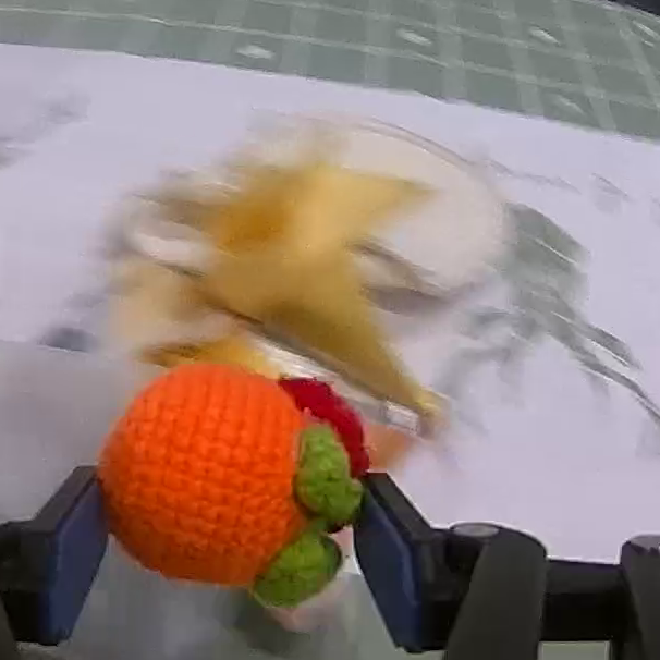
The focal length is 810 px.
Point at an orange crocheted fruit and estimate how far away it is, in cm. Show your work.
Pixel: (195, 468)
Edges: (201, 364), (201, 582)
Span in pixels = 582 - 364 = 218 px
Actual span: about 3.6 cm
Depth = focal length * actual span / span in pixels = 810 * 3.6 / 218 = 13.4 cm
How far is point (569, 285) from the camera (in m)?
0.324
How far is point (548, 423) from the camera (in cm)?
27.1
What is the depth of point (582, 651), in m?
0.207
